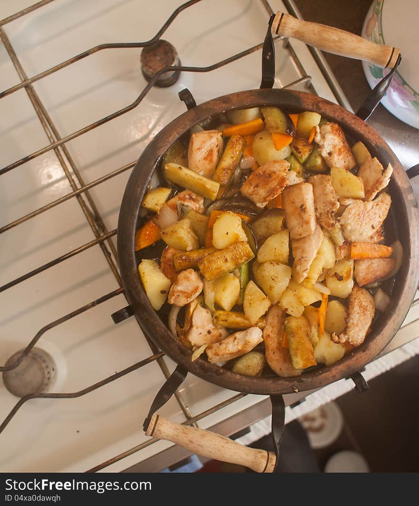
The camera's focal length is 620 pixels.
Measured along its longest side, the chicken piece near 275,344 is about sixty-six millimetres.
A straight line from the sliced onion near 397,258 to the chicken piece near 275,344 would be one hundred thirty-nine millimetres long.
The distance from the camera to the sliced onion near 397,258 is five hundred eighty-four millimetres.
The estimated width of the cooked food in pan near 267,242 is two hundred forty-eight millimetres.
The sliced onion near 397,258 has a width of eleven millimetres.
